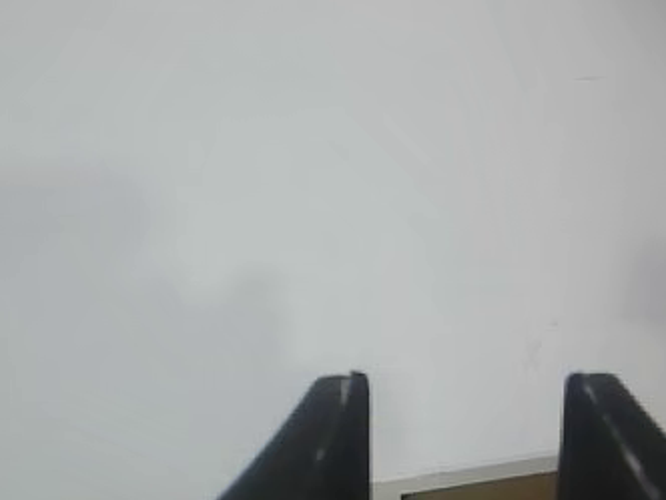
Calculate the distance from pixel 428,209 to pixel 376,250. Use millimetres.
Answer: ~22 mm
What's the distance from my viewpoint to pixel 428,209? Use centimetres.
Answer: ~31.6 cm
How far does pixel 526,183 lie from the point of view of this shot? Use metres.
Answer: ~0.315 m
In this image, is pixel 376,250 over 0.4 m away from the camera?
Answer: No
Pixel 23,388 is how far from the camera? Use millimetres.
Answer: ~312 mm
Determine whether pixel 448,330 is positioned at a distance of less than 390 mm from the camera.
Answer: Yes
